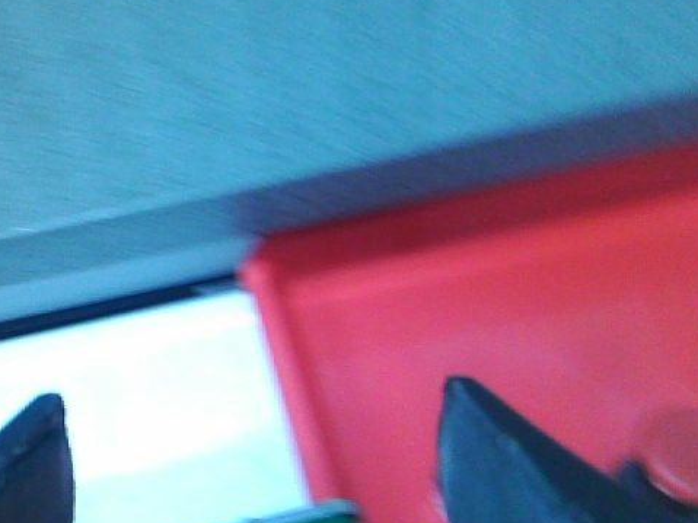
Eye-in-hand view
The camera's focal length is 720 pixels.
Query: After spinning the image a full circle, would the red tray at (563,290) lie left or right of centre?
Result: Right
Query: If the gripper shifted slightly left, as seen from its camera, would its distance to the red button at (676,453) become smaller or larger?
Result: Larger
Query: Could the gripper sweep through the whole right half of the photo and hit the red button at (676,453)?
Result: Yes
